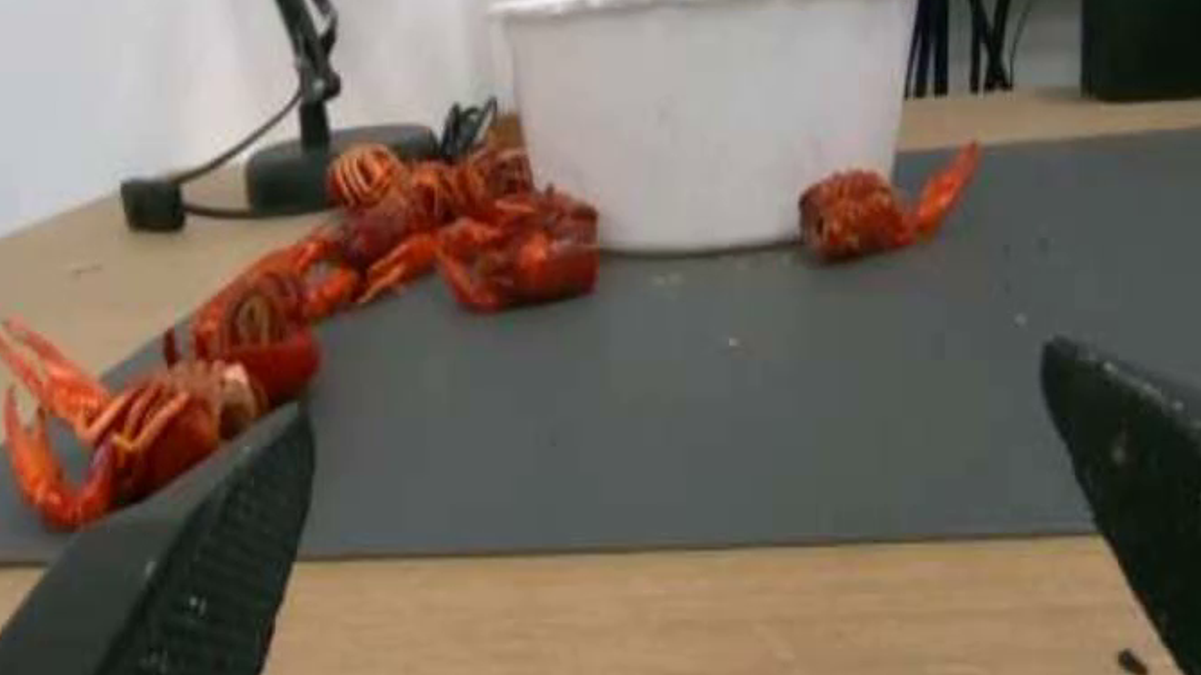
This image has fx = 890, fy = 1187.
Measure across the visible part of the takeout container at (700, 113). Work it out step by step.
True size ≈ 17.8 cm
Opposite edges: (525, 133), (903, 92)
Size in pixels = √((903 − 525)² + (133 − 92)²) = 380 px
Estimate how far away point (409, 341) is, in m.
0.343
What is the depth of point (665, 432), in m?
0.256
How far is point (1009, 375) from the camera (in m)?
0.265
